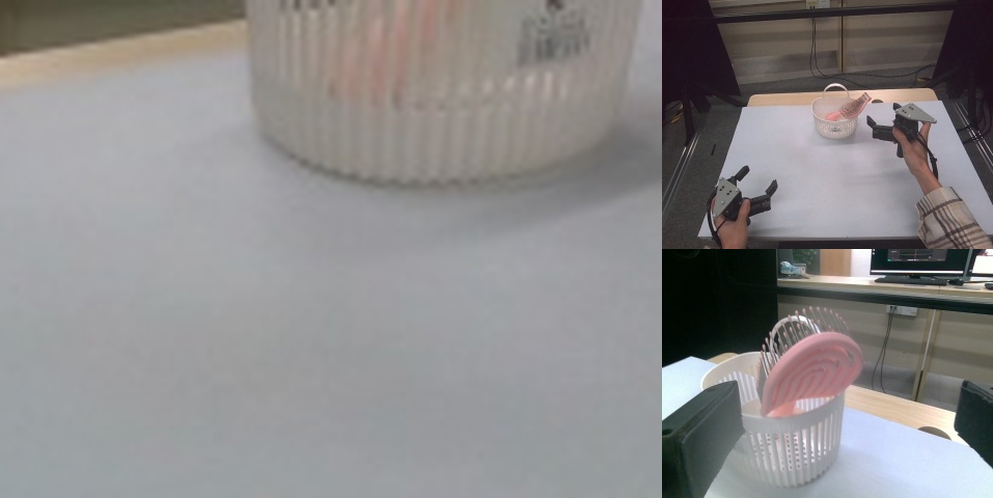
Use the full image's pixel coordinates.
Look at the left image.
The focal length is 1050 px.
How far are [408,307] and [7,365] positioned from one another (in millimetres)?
115

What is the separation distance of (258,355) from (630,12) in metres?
0.19

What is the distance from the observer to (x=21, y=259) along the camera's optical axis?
0.33 metres

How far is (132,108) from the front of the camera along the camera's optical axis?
0.43 metres

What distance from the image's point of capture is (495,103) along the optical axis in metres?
0.36

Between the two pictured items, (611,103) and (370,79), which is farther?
(611,103)

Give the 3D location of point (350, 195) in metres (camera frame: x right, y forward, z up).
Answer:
(0.006, 0.375, 0.019)

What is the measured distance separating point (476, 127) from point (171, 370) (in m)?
0.14

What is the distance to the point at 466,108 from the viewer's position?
361 mm

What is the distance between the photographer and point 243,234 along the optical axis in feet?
1.14

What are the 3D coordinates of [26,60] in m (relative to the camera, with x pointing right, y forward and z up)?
(-0.195, 0.652, 0.120)

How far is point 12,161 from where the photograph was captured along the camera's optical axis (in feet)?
1.27

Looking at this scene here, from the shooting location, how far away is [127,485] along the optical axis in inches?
9.71

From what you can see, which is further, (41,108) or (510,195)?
(41,108)

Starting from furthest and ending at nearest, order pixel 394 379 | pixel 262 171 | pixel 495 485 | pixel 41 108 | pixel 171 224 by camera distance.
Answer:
pixel 41 108 → pixel 262 171 → pixel 171 224 → pixel 394 379 → pixel 495 485

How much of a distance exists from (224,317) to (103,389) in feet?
0.15

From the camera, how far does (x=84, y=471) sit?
9.84 inches
